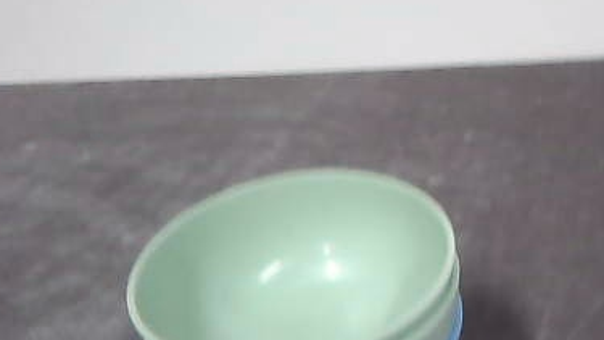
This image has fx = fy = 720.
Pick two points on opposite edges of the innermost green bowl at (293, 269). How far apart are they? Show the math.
True span ≈ 13.1 cm
Opposite edges: (128, 292), (453, 251)
Span in pixels = √((453 − 128)² + (292 − 251)²) = 328 px
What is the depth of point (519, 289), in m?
0.411
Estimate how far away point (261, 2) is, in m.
0.768
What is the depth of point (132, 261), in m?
0.489
